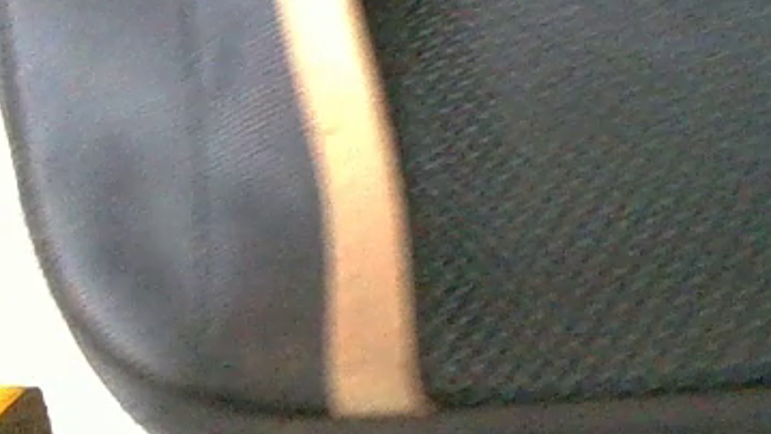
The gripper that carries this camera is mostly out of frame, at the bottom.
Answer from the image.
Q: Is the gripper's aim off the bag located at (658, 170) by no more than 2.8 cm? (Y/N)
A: N
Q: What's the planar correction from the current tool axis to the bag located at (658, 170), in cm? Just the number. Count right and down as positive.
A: [3.1, -2.3]
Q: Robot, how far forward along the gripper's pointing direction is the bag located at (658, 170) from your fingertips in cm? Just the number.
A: 1.6
